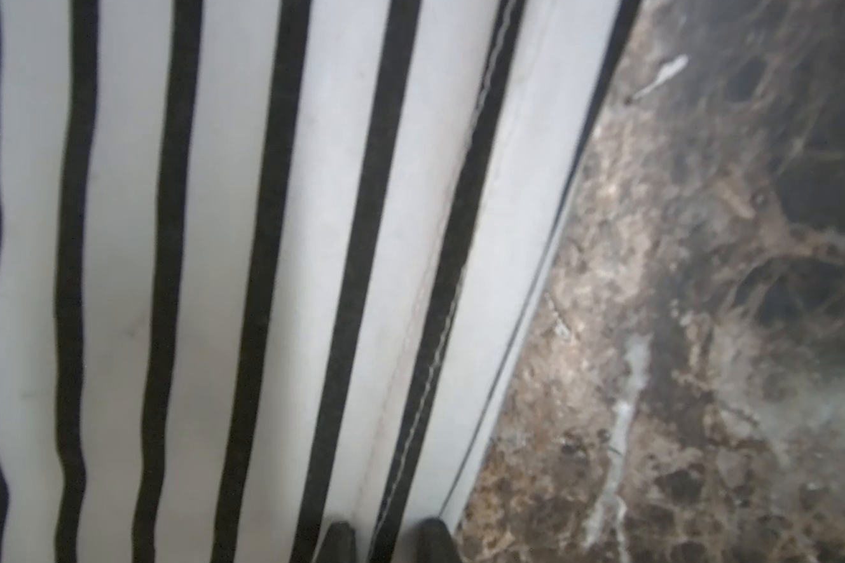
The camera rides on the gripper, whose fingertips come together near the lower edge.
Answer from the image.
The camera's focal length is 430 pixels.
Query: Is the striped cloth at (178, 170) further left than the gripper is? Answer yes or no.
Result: yes
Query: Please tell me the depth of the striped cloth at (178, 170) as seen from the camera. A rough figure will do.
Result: 80 millimetres
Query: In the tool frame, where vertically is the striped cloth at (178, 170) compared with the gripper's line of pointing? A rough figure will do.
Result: up by 72 millimetres
